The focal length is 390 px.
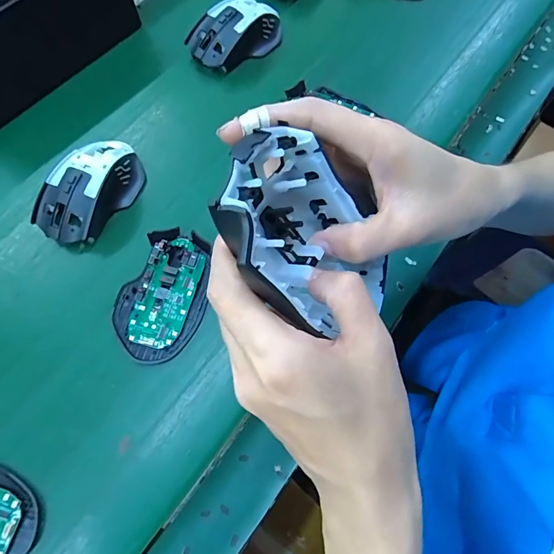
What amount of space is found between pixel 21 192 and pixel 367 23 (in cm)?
42.6

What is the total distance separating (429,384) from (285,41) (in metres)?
0.41

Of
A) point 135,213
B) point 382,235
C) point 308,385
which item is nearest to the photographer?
point 308,385

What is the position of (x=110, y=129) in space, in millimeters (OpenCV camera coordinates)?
(-176, -156, 411)

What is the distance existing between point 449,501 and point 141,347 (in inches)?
9.99

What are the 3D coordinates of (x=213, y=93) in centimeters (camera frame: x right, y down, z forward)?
(-6.9, -19.9, 42.2)

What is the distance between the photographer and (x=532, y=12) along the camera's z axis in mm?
467

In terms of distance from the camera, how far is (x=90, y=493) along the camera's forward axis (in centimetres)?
29.1

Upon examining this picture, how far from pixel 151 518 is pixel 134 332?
5.49 inches

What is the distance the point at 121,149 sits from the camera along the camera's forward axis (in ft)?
1.24

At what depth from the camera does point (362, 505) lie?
0.16 metres

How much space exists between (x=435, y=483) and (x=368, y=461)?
6.45 inches

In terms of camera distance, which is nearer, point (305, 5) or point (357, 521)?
point (357, 521)

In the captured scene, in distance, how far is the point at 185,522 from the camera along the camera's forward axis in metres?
0.29

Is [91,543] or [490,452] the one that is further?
[91,543]

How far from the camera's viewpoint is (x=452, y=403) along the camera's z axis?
0.941 feet

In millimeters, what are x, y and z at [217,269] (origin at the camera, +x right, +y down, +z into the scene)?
(-25, -3, 167)

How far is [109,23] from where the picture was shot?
1.336ft

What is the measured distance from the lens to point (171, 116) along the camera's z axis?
1.328 ft

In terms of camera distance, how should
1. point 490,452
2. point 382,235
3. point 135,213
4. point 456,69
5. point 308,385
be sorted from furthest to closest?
point 456,69, point 135,213, point 490,452, point 382,235, point 308,385

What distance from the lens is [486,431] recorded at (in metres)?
0.24

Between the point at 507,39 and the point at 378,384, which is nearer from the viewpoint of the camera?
the point at 378,384

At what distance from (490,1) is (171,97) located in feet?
1.30
